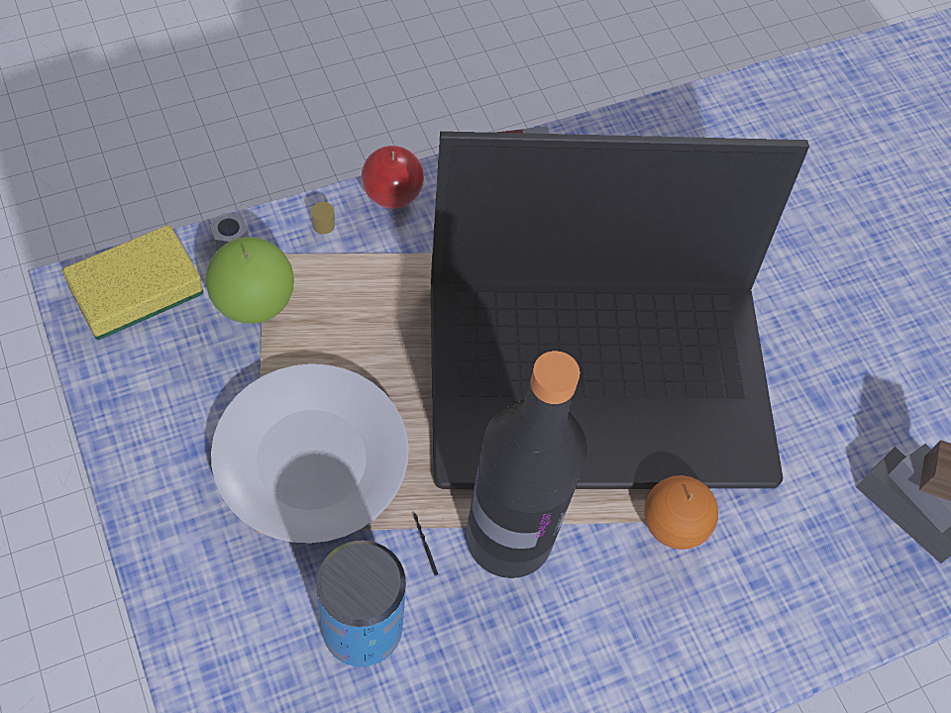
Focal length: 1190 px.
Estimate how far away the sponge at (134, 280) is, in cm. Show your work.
Physical span ≈ 10.7 cm
Edges: (78, 305), (188, 257)
Apparent span = √((188 − 78)² + (305 − 257)²) = 120 px
Depth = focal length × physical span / apparent span = 1190 × 10.7 / 120 = 106.1 cm
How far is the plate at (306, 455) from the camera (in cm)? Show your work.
Physical span ≈ 16.7 cm
Edges: (242, 520), (376, 386)
Apparent span = √((376 − 242)² + (520 − 386)²) = 190 px
Depth = focal length × physical span / apparent span = 1190 × 16.7 / 190 = 104.6 cm
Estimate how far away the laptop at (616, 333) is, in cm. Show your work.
Physical span ≈ 30.5 cm
Edges: (613, 488), (621, 136)
Apparent span = √((621 − 613)² + (488 − 136)²) = 352 px
Depth = focal length × physical span / apparent span = 1190 × 30.5 / 352 = 103.1 cm
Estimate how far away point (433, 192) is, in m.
1.205
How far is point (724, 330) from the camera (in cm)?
113.4
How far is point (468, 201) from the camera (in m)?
1.045
